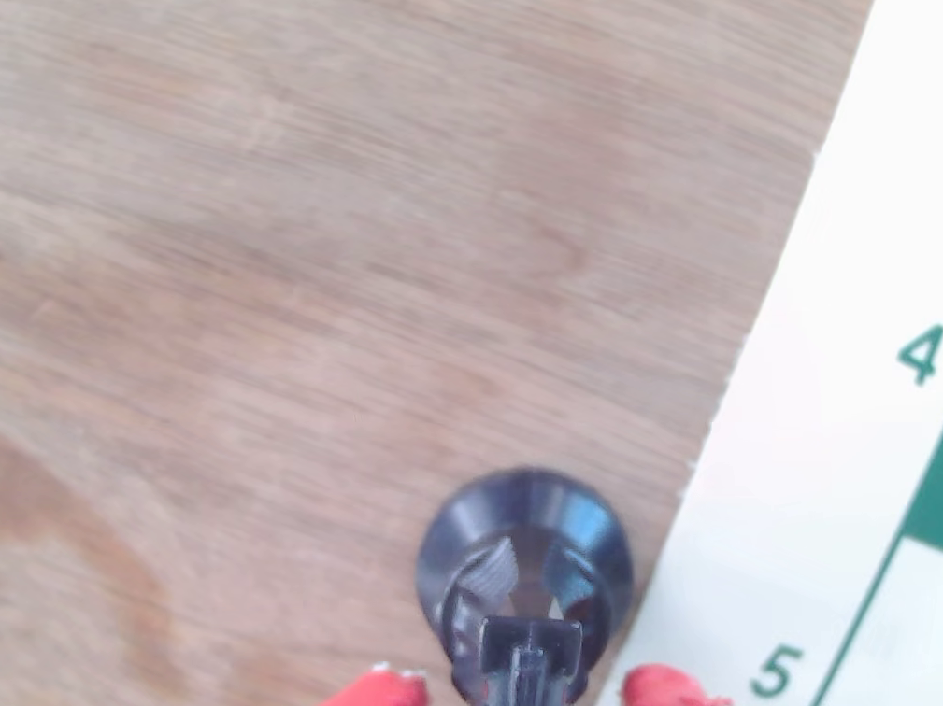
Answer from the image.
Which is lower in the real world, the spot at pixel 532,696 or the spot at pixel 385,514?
It's the spot at pixel 385,514.

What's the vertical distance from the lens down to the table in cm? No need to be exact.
It's 11 centimeters up.

